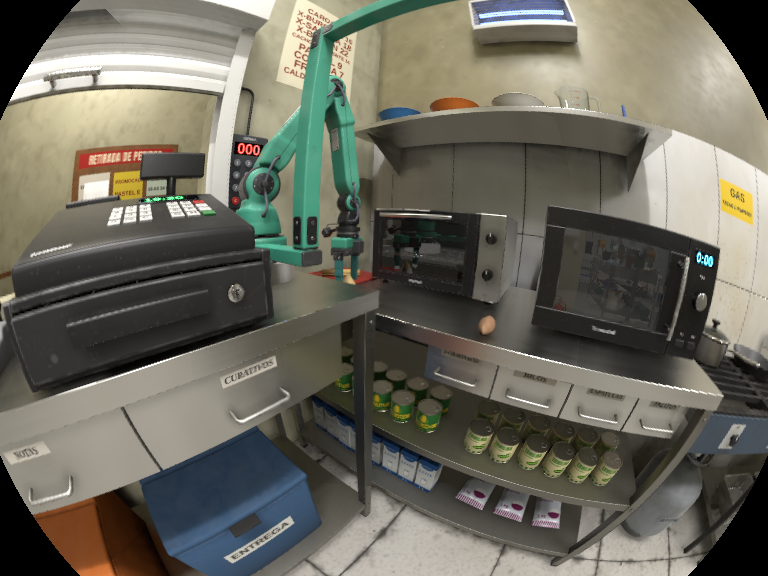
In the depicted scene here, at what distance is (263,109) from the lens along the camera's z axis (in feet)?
2.25

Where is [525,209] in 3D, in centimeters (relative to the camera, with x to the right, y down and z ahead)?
(56.6, -31.4, 86.8)

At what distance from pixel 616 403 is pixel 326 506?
37.72 inches

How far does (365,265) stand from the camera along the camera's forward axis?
122.8 cm

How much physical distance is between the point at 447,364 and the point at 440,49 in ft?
4.75

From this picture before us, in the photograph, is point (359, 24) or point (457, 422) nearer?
point (359, 24)

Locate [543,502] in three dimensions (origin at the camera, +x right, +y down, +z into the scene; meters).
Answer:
(0.606, 0.815, 0.571)

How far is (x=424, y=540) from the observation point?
617 mm

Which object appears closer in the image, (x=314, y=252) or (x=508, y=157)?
(x=314, y=252)

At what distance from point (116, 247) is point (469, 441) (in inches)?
32.29

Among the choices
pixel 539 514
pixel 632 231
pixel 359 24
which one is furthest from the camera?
pixel 539 514

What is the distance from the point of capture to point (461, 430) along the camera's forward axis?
67.8 cm

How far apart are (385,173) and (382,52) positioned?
2.725ft

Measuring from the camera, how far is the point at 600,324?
41.1 cm

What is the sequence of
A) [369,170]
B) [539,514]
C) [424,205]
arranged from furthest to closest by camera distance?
[369,170], [424,205], [539,514]

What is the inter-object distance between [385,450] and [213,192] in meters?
1.05

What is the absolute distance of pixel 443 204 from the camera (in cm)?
107.2

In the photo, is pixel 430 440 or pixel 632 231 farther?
pixel 430 440

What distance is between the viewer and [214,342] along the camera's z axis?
249mm

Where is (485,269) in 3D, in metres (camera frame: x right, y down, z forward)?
(0.278, -0.051, 0.653)

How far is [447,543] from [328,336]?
970 mm

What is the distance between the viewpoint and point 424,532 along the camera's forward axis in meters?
0.66

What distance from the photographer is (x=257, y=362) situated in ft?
1.11
